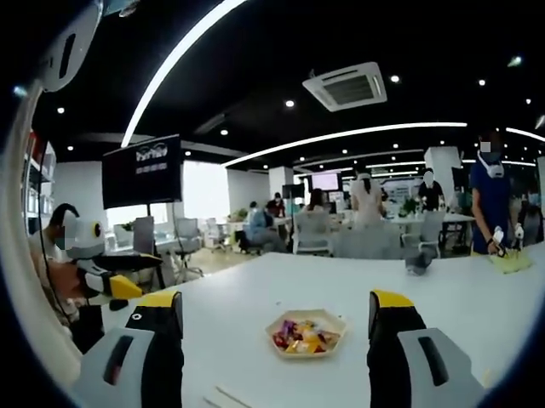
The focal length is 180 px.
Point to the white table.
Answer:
(460,297)

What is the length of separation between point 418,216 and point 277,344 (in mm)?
2958

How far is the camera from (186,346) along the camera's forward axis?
334 mm

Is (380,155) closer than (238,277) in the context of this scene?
No

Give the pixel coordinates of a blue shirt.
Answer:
(491,200)

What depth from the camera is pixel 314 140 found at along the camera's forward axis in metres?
4.31

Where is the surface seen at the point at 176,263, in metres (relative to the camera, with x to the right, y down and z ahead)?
(-1.358, 0.747, 2.122)

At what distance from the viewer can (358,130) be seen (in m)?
3.47

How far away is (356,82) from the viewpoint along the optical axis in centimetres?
160.4

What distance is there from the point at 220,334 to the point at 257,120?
12.168ft

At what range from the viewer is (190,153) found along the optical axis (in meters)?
4.56

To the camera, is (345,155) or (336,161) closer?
(345,155)

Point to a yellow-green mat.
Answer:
(509, 263)

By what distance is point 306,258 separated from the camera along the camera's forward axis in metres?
1.12

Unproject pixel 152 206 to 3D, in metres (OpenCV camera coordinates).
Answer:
(-3.180, -0.089, 3.879)

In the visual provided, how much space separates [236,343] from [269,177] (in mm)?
6801

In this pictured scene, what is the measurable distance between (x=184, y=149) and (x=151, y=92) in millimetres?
2963

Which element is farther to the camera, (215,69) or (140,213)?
(140,213)

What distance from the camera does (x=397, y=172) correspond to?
17.306 ft

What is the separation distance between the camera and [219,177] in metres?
5.67
